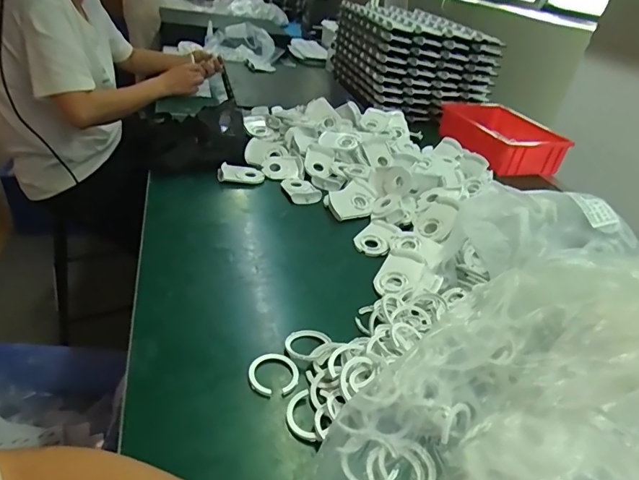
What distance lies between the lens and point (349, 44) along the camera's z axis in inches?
56.81

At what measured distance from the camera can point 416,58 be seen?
1223 millimetres

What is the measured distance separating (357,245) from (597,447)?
1.361ft

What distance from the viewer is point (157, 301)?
51.3cm

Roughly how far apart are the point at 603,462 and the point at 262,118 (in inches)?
36.00

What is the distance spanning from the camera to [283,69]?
63.77 inches

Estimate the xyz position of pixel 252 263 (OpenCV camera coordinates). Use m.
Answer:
(-0.095, 0.033, 0.618)

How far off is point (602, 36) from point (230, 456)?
166.1 centimetres

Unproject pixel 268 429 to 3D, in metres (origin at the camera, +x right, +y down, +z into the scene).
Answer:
(-0.046, 0.174, 0.401)

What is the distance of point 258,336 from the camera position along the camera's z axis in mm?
502

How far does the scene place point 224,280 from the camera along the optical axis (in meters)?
0.576

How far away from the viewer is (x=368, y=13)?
4.426 ft

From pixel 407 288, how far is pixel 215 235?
291 mm

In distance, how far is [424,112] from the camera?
1.329 m

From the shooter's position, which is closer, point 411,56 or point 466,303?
point 466,303

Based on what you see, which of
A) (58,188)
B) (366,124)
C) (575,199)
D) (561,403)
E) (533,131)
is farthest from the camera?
(533,131)

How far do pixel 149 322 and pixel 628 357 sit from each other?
473 mm

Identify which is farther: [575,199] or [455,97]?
[455,97]

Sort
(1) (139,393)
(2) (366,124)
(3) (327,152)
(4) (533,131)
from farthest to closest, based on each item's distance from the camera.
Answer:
1. (4) (533,131)
2. (2) (366,124)
3. (3) (327,152)
4. (1) (139,393)

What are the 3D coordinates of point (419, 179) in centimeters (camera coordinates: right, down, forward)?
(18.4, -11.0, 79.8)

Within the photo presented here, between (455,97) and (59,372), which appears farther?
(455,97)

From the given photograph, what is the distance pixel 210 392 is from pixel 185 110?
830mm

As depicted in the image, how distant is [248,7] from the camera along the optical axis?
2.260 metres
